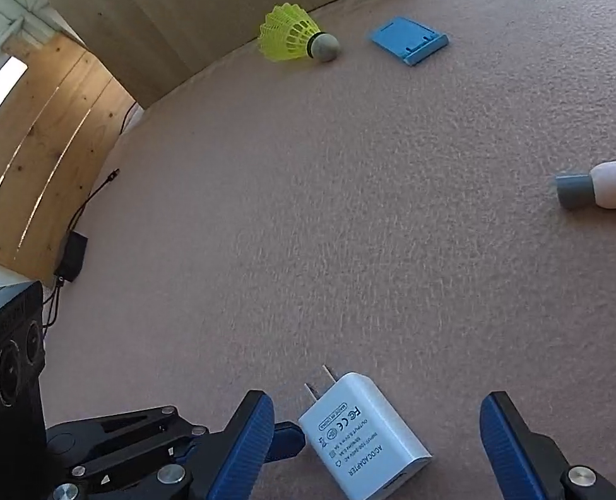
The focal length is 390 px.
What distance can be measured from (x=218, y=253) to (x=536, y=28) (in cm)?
27.9

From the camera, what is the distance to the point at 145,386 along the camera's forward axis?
0.919 feet

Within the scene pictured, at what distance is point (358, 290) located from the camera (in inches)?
7.63

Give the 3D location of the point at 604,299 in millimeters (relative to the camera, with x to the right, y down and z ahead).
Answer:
(114, 17, 118)

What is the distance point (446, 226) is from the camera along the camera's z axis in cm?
17.9

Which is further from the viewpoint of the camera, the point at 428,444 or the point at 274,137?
the point at 274,137

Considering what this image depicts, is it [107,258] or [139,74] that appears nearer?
[107,258]

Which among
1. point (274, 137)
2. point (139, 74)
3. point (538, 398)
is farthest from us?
point (139, 74)

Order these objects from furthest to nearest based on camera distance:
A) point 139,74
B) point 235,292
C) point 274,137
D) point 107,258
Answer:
point 139,74
point 107,258
point 274,137
point 235,292

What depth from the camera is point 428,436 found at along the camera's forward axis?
5.50 inches

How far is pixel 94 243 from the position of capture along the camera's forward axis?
50.8 cm

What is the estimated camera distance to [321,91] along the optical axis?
0.305 metres

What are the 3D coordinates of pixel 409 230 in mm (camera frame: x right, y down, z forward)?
(51, -10, 191)

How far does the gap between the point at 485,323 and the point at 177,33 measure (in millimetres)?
584

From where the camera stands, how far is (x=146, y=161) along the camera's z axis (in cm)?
50.5

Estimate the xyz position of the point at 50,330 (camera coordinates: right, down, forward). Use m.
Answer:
(-0.425, 0.112, 0.524)

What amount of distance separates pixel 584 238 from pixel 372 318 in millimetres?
105

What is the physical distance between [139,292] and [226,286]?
135 millimetres

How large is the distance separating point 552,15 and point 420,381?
261 mm

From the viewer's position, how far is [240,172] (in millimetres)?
317

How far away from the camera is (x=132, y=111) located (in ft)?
2.367

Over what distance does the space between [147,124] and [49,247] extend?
0.277 m

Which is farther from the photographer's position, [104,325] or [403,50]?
[104,325]
